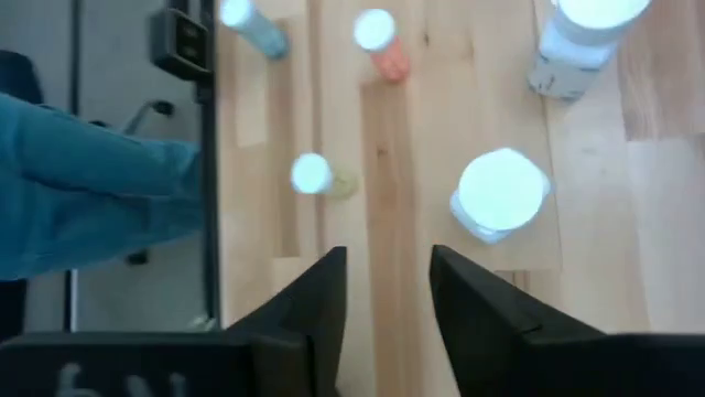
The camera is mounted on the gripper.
> What is the fingertip distance to the white bottle seen at (498, 197)?
a. 4 cm
b. 9 cm
b. 9 cm
